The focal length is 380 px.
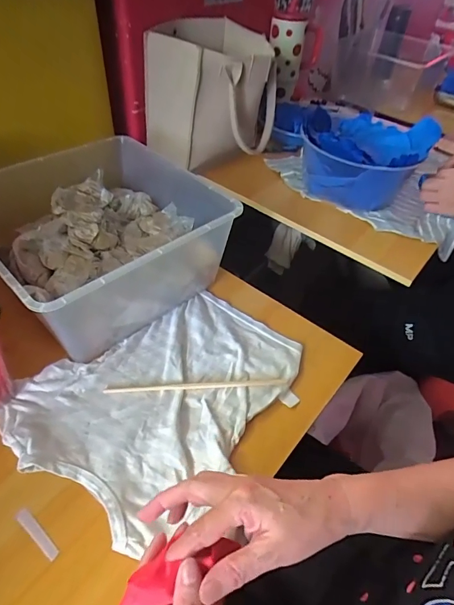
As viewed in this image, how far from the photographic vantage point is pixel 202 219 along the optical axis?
60.0cm

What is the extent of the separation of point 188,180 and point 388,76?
1125mm

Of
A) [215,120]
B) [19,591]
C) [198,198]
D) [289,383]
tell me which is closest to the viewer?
[19,591]

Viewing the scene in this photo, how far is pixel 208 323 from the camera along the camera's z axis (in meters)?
0.557

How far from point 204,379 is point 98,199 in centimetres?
35.6

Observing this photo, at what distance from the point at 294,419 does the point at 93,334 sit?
0.883ft

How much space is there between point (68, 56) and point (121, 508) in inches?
27.78

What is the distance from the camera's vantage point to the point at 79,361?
0.490 meters

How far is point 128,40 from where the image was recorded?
2.237ft

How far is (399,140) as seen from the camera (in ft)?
2.451

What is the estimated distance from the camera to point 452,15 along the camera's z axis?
179.9 centimetres

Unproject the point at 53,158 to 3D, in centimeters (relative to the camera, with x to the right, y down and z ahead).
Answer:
(-27.0, -22.5, 59.9)

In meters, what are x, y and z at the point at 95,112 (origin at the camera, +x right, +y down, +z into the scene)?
(-0.255, -0.371, 0.748)

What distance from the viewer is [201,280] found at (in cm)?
58.8

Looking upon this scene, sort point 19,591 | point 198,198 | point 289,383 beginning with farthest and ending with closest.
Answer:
point 198,198 → point 289,383 → point 19,591

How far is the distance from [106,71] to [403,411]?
906 mm

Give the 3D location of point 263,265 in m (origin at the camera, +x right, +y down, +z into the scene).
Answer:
(0.096, -0.098, 1.007)

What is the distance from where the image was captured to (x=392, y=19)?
4.570 ft

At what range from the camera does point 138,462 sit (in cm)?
41.7

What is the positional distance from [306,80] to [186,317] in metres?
0.960

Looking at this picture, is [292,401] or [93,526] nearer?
[93,526]

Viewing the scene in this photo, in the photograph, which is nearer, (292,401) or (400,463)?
(292,401)

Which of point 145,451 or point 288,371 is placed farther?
point 288,371
